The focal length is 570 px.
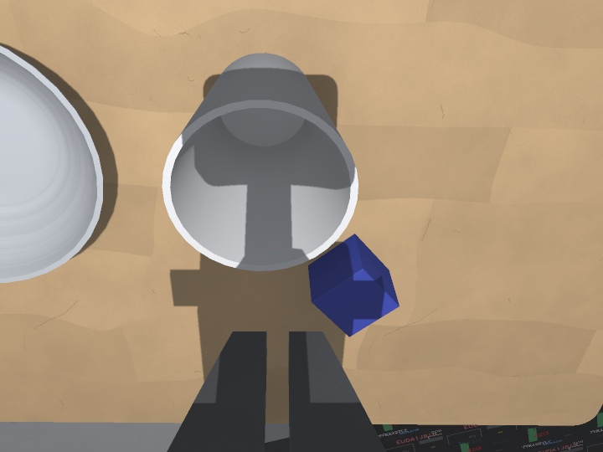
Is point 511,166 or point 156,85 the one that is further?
point 511,166

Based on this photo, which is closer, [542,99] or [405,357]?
[542,99]

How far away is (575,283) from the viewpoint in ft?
1.25

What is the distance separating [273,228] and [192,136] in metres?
0.05

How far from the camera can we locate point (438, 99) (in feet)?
1.00

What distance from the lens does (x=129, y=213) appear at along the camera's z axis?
334 millimetres

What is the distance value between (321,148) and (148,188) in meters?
0.11

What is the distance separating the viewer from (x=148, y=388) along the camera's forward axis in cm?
41.4

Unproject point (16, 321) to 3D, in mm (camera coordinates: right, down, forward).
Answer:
(-187, 63, 374)

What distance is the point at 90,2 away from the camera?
0.27m

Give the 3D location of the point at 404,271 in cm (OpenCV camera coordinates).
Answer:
(6.6, 2.9, 36.7)

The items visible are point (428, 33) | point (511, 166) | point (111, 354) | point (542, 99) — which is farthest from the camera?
point (111, 354)

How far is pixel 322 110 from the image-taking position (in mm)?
225

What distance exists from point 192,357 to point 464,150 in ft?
0.75

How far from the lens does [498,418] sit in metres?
0.45

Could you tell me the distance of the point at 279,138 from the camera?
1.013 ft

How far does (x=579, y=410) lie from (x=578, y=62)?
28.6cm

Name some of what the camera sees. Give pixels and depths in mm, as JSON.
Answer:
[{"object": "block", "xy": [352, 286], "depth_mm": 324}, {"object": "cup", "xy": [260, 170], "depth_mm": 293}]
